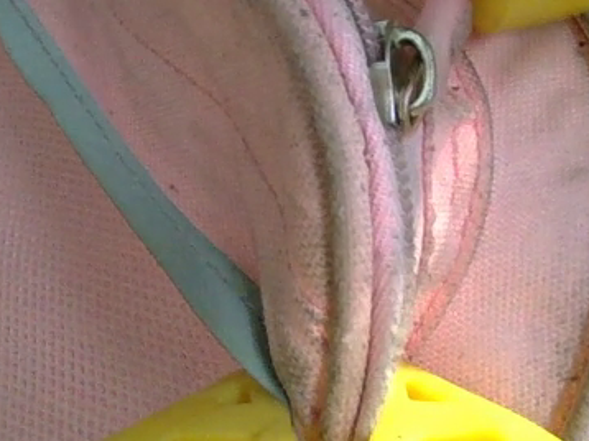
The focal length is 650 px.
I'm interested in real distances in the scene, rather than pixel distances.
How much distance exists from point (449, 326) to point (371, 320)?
0.02 metres

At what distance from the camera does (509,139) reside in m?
0.09

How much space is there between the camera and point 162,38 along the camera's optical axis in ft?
0.33

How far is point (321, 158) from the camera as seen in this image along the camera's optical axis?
0.235 feet

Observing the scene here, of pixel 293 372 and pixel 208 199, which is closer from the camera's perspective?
pixel 293 372

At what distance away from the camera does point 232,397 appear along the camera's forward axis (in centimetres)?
8.2

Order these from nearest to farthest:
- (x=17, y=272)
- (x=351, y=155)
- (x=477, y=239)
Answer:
(x=351, y=155) → (x=477, y=239) → (x=17, y=272)

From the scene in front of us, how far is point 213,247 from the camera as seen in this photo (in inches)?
3.65

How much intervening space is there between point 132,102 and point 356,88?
0.05 m

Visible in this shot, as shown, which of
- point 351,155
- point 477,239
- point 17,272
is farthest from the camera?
point 17,272

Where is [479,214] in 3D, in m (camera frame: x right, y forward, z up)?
(0.026, 0.091, 0.001)

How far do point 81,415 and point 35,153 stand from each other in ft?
0.17

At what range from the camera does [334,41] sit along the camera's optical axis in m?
0.07

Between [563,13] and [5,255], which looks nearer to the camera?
[563,13]

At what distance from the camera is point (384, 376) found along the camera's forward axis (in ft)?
0.23

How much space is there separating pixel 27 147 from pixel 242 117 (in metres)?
0.07

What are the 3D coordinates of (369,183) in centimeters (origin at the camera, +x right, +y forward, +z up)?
(0.8, 7.1, 0.4)

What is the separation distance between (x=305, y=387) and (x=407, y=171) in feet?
0.09

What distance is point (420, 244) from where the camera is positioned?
8.4 cm

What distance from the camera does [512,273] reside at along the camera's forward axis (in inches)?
3.55

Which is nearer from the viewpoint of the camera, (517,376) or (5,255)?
(517,376)

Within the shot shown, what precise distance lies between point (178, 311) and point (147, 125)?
0.03 m

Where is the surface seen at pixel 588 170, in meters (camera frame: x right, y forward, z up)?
(0.042, 0.093, 0.007)
